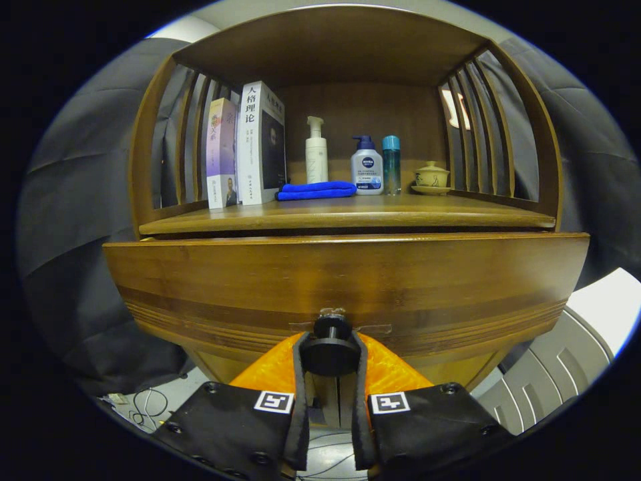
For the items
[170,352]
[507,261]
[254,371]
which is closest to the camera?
[254,371]

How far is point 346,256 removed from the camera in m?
0.13

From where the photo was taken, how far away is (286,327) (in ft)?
0.51

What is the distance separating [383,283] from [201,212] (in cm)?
29.2

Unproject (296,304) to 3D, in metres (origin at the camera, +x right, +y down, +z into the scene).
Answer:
(-0.018, 0.052, 0.149)

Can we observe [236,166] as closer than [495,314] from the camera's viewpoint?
No

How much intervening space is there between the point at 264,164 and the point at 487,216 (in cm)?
33.0

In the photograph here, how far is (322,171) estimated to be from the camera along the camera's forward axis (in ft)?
1.33

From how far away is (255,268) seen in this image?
0.473ft

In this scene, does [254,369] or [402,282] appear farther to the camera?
[402,282]

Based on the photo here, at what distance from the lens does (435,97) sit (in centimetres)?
40.3

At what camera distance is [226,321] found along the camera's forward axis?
163 millimetres

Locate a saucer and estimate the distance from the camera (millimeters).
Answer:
[430, 190], 393 millimeters

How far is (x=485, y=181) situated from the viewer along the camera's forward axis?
12.29 inches

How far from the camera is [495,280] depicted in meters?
0.13

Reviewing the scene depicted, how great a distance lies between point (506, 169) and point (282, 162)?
1.392 feet

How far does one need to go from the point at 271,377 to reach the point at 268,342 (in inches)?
3.39

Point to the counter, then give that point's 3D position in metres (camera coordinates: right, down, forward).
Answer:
(371, 215), at (0.043, -0.025, 0.181)

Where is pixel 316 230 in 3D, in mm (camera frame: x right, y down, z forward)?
(-3, -10, 187)
